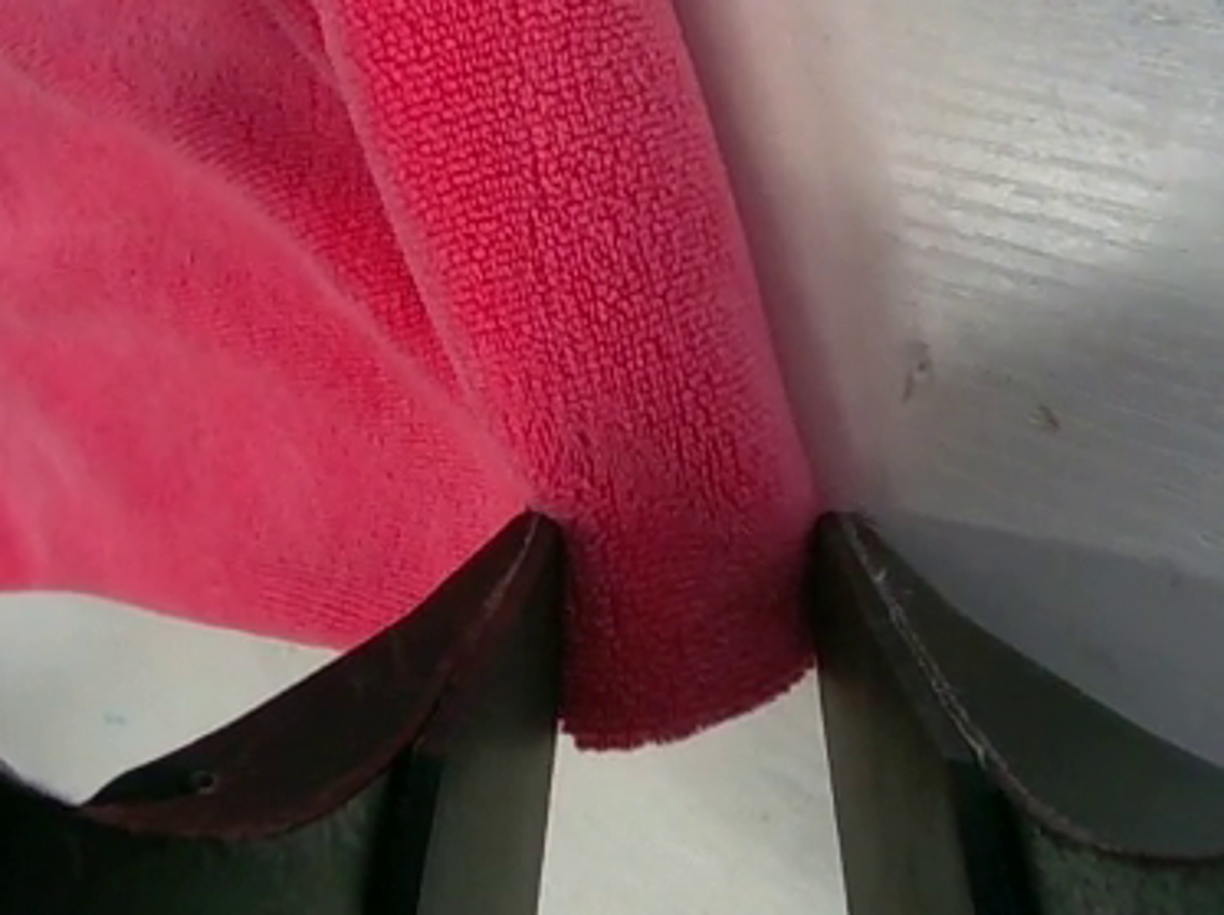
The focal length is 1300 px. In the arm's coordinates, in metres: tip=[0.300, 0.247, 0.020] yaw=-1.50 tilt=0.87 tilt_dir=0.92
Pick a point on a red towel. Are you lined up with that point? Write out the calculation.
Red towel: pixel (293, 237)
Going straight down, the gripper lands at: (690, 543)
Gap right in the image ≈ -0.069 m
Gap up in the image ≈ 0.026 m
Image right, in the arm's axes = (cos(yaw), sin(yaw)) = (cos(-1.50), sin(-1.50)) = (0.071, -0.997)
Image up, in the arm's axes = (-sin(yaw), cos(yaw)) = (0.997, 0.071)
Move = gap right · image right + gap up · image up = -0.069 · (0.071, -0.997) + 0.026 · (0.997, 0.071) = (0.021, 0.071) m
New position = tip + move = (0.300, 0.247) + (0.021, 0.071) = (0.321, 0.318) m
Distance to move = √(0.021² + 0.071²) = 0.074 m
Lined up (within 0.02 m)? 0.074 ≥ 0.02, so no
